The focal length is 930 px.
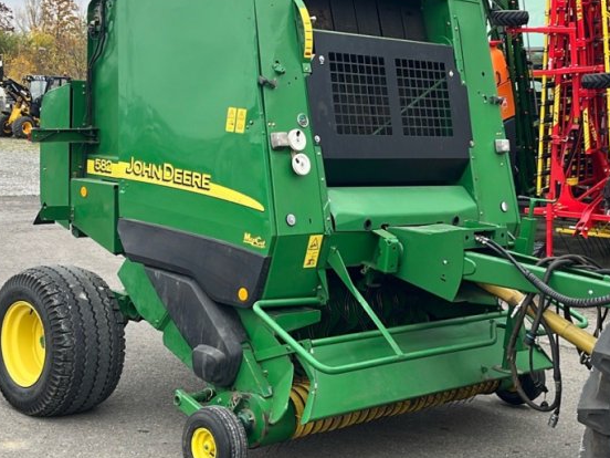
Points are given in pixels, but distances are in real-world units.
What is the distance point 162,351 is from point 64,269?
4.60ft

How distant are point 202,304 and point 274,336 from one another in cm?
41

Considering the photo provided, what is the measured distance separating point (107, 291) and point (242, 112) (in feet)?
4.12

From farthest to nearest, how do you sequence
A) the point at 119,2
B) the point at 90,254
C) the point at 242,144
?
the point at 90,254
the point at 119,2
the point at 242,144

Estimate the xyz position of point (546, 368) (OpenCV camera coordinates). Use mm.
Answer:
(1145, 664, 4482)

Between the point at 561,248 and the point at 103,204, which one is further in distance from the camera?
the point at 561,248

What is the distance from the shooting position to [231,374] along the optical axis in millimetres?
3946

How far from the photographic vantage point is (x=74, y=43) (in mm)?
49182

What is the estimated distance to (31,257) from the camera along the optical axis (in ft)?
30.4

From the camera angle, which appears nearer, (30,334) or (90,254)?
(30,334)

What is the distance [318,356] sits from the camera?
383 cm

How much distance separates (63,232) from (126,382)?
622 centimetres

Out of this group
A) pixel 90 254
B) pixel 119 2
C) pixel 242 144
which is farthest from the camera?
pixel 90 254

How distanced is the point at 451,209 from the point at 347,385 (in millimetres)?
1063

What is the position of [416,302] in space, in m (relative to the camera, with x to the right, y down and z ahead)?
(0.55, 0.36, 4.63)

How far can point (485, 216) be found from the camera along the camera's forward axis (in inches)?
177

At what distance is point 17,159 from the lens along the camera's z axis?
2059 cm

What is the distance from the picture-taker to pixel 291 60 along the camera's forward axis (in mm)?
3946

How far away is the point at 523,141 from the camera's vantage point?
29.6 ft

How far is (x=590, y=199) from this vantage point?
27.7 ft

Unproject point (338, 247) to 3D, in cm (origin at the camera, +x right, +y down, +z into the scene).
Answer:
(14, 8, 401)

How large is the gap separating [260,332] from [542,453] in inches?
55.0
